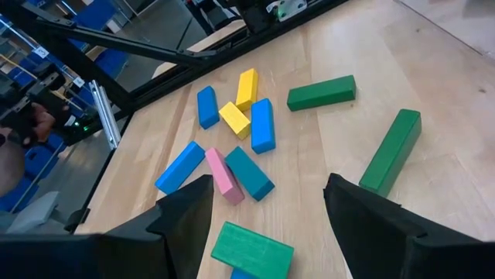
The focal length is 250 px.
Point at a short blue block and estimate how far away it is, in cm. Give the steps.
Pixel: (178, 173)
Edge pixels: (161, 190), (200, 147)
Size in the image = √((200 − 161)² + (190 − 147)²) = 58 px
Physical size ≈ 7.3 cm
Distance = focal length × physical size ÷ size in the image = 250 × 7.3 ÷ 58 = 31.5 cm
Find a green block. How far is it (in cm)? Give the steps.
Pixel: (390, 156)
Edge pixels: (381, 144), (406, 158)
Size in the image = √((406 − 381)² + (158 − 144)²) = 29 px
Physical size ≈ 2.2 cm
Distance = focal length × physical size ÷ size in the image = 250 × 2.2 ÷ 29 = 19.0 cm
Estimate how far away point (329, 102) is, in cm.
27.9
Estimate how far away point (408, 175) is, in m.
0.193
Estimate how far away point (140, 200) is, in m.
0.365
